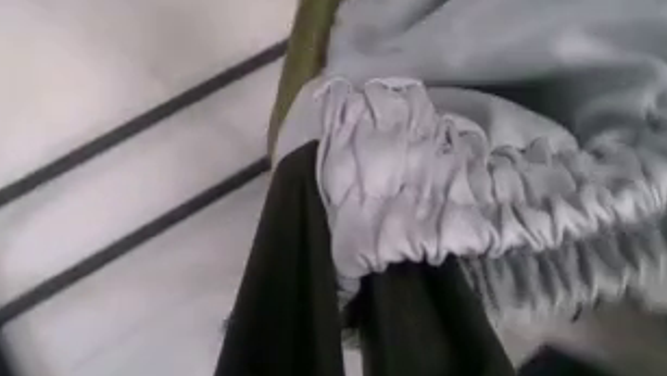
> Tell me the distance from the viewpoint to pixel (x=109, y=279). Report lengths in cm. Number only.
85.0
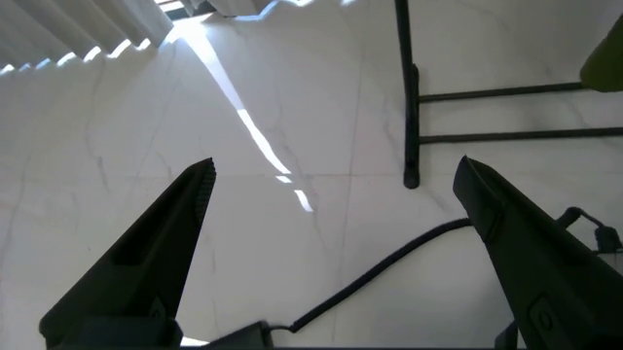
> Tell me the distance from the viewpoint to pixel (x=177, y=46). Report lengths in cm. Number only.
148.4
